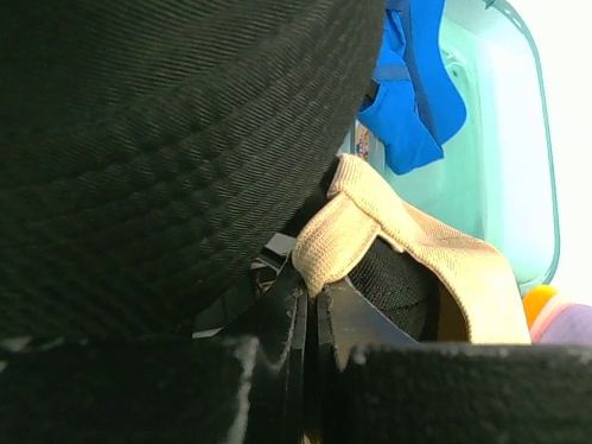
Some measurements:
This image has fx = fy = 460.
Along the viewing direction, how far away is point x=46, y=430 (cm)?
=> 3.2 centimetres
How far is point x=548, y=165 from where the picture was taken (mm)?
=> 511 millimetres
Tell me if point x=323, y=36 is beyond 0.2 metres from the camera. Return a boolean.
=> False
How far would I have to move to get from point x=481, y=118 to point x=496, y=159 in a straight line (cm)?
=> 6.0 centimetres
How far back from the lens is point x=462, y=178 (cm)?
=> 55.6 centimetres
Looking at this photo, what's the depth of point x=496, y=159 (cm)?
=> 57.5 centimetres
